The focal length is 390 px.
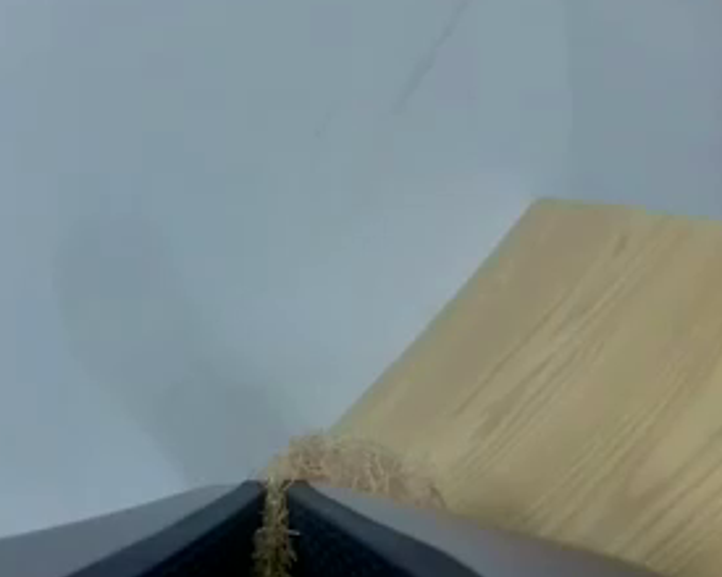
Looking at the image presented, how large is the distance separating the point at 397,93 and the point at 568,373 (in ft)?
1.372

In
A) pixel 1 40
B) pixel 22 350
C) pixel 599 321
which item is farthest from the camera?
pixel 22 350

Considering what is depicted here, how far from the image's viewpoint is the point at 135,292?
1.906ft

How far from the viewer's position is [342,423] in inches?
24.85

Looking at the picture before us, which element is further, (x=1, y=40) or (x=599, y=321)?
(x=1, y=40)

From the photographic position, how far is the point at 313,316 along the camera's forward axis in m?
0.608

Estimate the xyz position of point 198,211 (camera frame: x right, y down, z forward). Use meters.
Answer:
(-0.243, -0.119, 0.555)

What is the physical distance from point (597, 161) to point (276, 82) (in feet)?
1.608

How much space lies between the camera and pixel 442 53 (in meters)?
0.518

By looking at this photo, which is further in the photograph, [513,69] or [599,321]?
[513,69]

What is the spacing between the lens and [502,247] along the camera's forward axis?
575 millimetres

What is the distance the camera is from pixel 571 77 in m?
0.534

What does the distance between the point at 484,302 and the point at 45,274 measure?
721mm

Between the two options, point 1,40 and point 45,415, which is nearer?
point 1,40

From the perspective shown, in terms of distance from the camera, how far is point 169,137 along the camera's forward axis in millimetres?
522

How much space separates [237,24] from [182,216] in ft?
0.982

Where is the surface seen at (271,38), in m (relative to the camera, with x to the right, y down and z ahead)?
(-0.114, -0.359, 0.497)

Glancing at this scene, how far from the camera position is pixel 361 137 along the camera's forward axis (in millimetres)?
542

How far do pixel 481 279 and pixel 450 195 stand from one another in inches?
5.03

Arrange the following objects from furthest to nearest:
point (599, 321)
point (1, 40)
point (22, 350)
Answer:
point (22, 350) > point (1, 40) > point (599, 321)

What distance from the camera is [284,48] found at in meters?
0.502

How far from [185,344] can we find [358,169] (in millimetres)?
398

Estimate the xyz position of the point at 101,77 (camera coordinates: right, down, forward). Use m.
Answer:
(-0.392, -0.340, 0.487)
